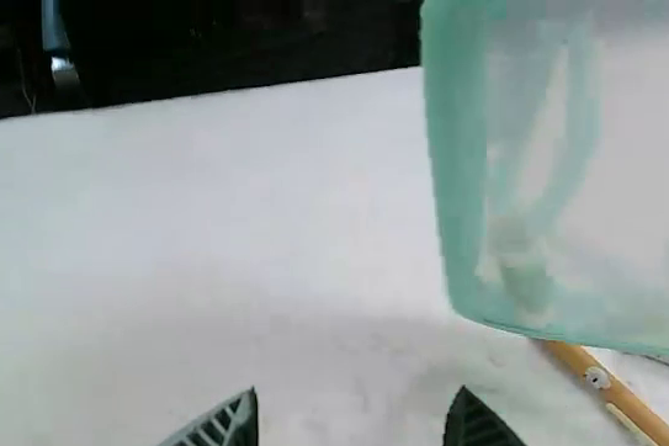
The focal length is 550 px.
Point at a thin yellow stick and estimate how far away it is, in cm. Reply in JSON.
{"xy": [622, 399], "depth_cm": 25.4}
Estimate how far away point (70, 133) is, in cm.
40.1
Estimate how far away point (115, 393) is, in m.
0.283
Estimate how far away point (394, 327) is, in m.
0.299
